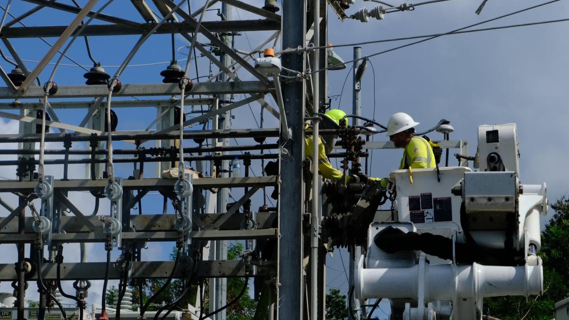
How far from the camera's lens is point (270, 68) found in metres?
10.6

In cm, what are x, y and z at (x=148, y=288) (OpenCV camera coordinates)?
(-603, 571, 4720)

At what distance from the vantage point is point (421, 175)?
31.1 feet

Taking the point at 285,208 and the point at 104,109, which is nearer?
the point at 285,208

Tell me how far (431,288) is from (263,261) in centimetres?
341

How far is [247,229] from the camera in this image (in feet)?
37.2

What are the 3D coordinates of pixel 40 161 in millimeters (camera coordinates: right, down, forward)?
(-2563, 16, 11234)

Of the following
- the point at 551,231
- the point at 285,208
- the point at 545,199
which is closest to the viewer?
the point at 545,199

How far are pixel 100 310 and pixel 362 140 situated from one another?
4.55 meters

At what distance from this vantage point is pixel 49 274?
1174cm

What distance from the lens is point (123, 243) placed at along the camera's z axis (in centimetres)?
1160

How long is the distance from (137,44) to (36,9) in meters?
1.63

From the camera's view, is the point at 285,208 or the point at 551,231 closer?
the point at 285,208

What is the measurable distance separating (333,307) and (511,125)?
2553 cm

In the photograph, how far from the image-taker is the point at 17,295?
11302mm

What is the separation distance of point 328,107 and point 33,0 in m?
3.79

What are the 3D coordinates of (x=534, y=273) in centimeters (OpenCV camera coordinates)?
(193, 88, 808)

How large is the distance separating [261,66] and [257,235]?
1774 millimetres

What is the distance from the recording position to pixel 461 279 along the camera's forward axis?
812 centimetres

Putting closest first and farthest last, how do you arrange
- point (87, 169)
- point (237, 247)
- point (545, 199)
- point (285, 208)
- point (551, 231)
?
1. point (545, 199)
2. point (285, 208)
3. point (87, 169)
4. point (551, 231)
5. point (237, 247)

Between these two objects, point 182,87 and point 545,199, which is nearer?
point 545,199

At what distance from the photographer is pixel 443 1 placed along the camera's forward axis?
13.3 m

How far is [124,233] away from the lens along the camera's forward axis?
11.5 meters
